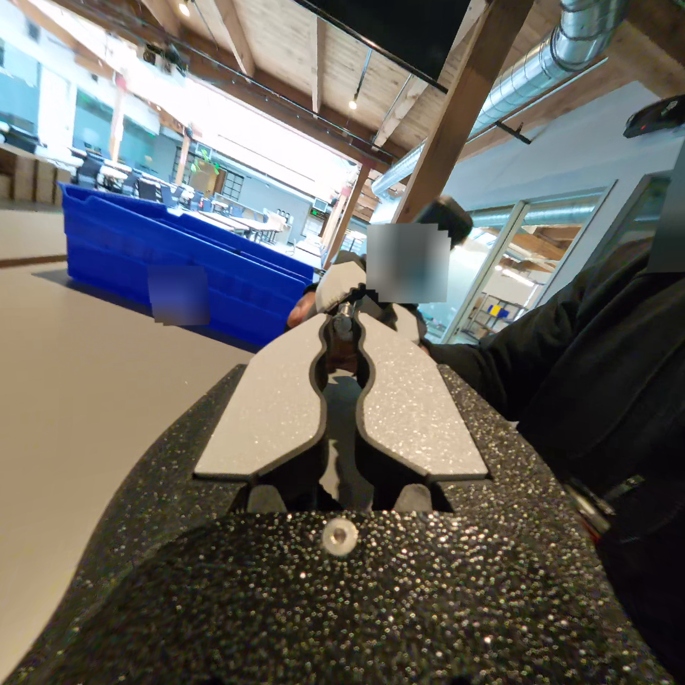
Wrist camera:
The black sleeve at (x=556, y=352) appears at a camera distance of 0.376 meters.
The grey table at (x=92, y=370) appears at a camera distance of 0.225 meters.
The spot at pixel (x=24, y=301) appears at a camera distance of 0.270 meters.
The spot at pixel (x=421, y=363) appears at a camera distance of 0.098 meters.
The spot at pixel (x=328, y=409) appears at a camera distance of 0.313 meters.
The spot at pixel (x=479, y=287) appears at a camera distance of 3.112 meters.
